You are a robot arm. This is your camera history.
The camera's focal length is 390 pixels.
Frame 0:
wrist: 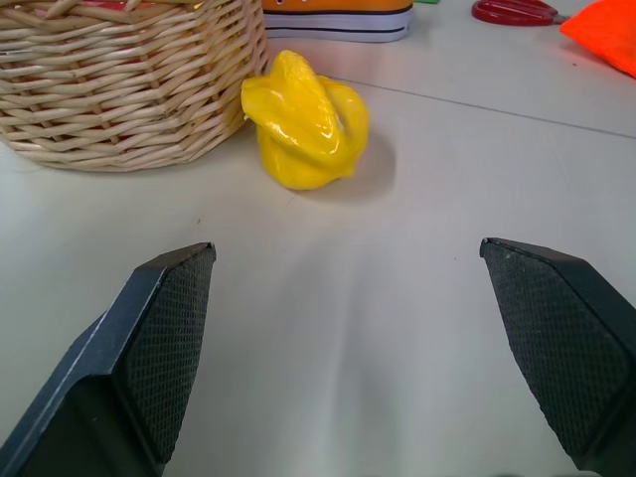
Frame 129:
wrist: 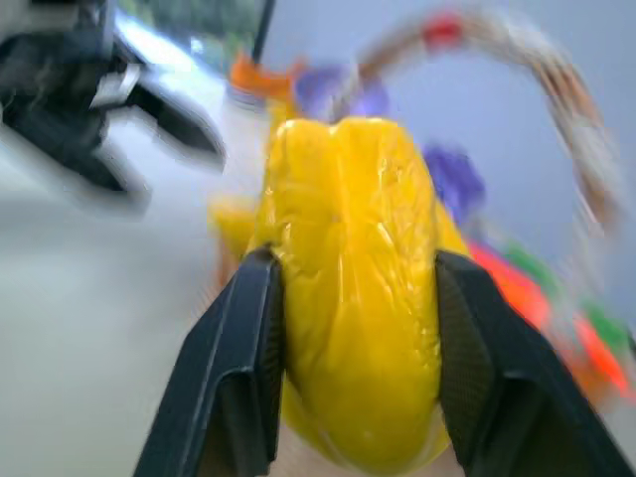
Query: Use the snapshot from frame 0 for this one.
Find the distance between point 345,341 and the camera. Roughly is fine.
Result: Around 17 cm
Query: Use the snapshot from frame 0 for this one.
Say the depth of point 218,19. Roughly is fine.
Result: Around 21 cm
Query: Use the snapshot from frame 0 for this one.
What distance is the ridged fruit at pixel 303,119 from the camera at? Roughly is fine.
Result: Around 20 cm
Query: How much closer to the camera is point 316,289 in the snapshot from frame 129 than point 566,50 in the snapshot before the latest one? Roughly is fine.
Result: 31 cm
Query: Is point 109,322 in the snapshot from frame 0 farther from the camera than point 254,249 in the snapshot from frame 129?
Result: No
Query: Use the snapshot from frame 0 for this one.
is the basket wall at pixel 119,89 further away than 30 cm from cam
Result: No
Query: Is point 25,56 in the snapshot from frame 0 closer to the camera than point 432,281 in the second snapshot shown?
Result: No
